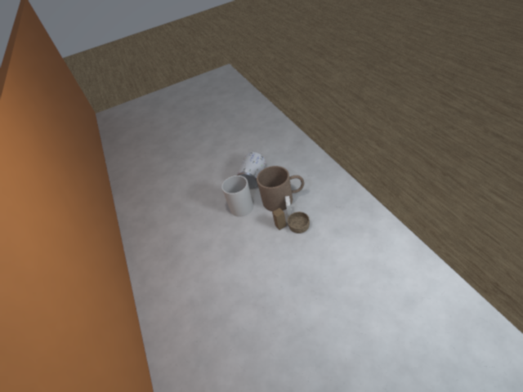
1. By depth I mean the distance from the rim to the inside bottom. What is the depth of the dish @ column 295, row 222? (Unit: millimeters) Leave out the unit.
19
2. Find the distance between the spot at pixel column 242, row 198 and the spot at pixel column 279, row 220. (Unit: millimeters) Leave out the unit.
129
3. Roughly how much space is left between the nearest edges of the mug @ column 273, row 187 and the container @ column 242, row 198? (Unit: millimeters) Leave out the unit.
28
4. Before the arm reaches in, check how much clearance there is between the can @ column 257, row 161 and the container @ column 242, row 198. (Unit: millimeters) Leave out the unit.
45
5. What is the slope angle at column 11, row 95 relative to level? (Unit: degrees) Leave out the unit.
90
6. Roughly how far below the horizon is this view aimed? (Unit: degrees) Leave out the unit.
45
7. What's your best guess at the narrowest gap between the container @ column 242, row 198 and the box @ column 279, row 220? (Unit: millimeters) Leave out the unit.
97
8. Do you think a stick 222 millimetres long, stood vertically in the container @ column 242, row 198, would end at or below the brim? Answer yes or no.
No
